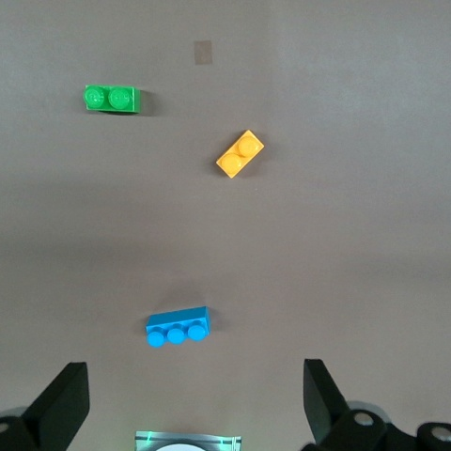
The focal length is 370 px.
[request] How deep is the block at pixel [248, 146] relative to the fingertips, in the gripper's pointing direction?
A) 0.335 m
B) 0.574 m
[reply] A)
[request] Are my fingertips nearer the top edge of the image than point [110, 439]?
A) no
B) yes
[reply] B)
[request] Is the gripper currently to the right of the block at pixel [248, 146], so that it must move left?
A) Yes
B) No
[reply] B)
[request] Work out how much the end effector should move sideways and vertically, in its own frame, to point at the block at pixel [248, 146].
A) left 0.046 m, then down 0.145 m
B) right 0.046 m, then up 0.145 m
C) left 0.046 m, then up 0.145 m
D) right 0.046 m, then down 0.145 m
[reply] B)
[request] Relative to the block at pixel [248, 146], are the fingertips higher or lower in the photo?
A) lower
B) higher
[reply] A)
